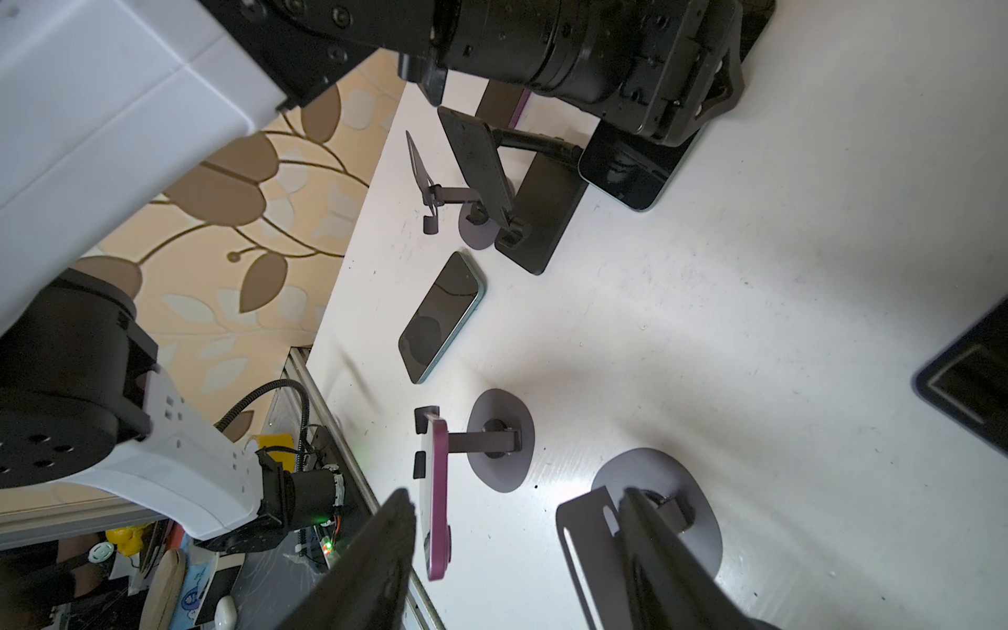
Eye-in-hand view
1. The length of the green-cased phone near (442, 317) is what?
About 5.9 inches
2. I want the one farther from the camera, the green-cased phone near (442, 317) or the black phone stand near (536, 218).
The green-cased phone
